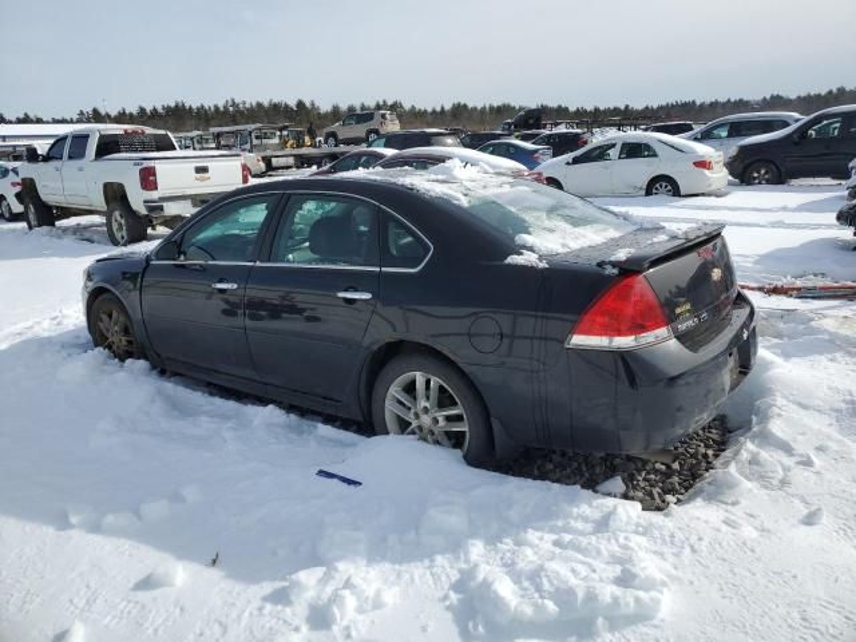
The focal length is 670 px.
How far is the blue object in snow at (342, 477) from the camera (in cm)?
334.8
